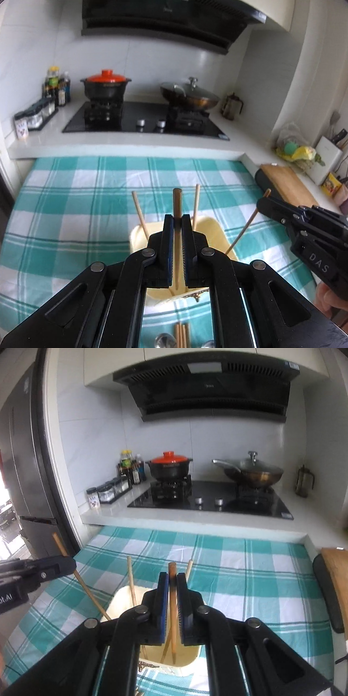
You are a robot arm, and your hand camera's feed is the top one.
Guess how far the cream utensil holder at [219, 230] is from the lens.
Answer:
approximately 281 mm
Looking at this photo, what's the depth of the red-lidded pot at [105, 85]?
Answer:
approximately 596 mm
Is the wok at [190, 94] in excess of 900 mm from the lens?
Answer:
no
